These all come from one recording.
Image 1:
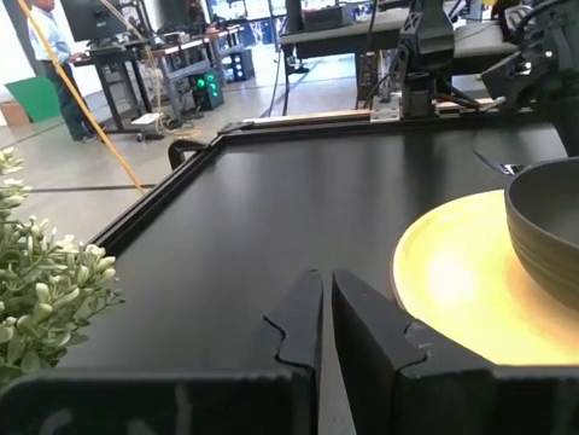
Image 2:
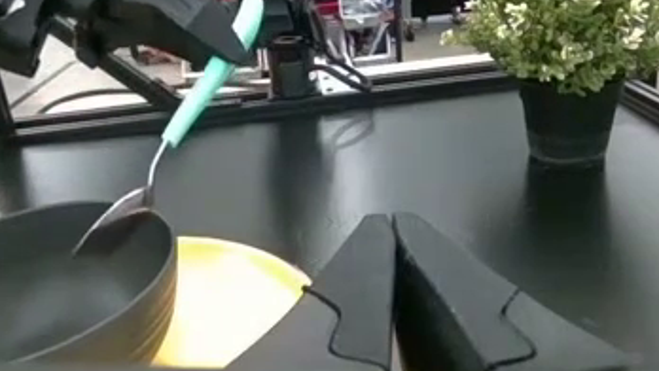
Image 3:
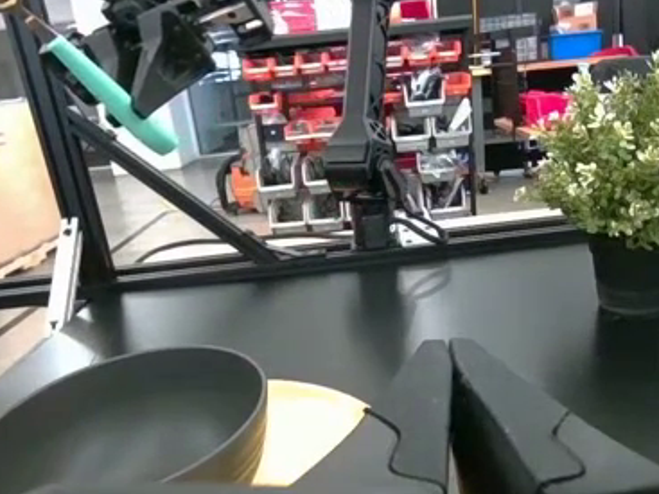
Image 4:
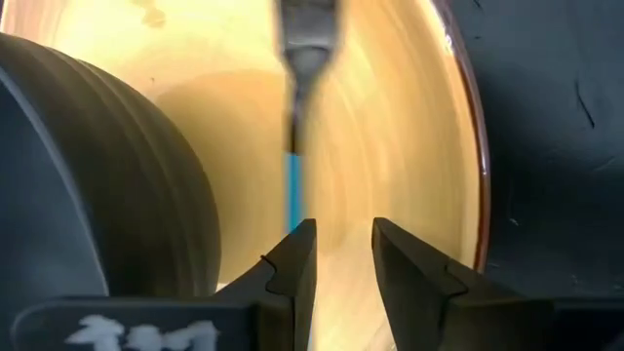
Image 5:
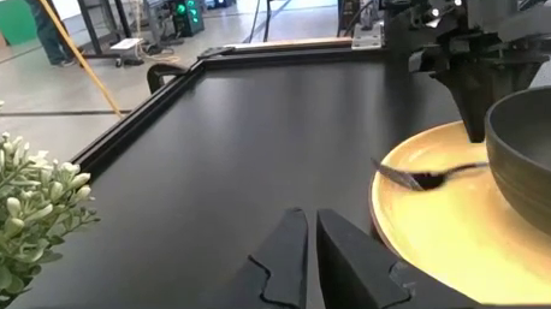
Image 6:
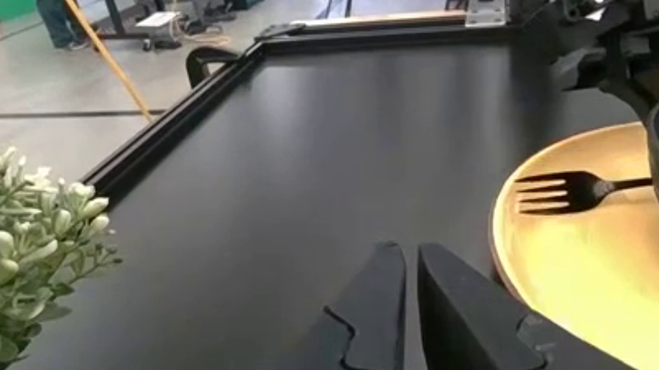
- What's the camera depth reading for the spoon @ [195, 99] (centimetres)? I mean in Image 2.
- 34.3 cm
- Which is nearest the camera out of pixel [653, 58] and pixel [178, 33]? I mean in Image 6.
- Pixel [653, 58]
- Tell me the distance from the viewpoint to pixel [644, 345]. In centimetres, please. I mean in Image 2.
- 33.1 cm
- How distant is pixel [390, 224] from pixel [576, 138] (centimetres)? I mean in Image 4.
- 5.9 cm
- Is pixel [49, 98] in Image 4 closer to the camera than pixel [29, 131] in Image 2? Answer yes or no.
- Yes
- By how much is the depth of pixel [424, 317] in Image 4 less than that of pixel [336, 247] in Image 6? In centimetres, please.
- 29.1 cm
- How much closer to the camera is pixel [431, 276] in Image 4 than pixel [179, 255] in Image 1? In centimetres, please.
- 36.9 cm
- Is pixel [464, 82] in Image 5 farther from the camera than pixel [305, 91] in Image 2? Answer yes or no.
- No
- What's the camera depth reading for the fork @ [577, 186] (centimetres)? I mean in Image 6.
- 33.7 cm
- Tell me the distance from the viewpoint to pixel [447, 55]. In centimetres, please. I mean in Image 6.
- 63.5 cm
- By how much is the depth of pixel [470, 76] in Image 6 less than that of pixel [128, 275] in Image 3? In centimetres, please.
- 22.0 cm
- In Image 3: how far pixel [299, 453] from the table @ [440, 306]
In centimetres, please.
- 24.9 cm
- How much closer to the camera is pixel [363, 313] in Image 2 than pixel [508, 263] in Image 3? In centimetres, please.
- 58.5 cm
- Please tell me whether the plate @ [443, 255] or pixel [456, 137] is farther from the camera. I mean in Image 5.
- Pixel [456, 137]
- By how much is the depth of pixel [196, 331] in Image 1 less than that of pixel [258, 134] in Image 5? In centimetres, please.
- 16.5 cm
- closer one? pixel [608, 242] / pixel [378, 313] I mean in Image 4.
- Pixel [608, 242]
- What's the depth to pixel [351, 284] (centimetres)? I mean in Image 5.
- 7.3 cm
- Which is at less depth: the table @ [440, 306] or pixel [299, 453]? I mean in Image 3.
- Pixel [299, 453]
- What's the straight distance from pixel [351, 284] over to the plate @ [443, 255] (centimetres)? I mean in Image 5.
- 21.4 cm
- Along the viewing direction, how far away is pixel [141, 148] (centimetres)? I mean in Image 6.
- 51.6 cm
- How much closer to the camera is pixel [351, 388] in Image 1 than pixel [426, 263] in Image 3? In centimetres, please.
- 60.9 cm
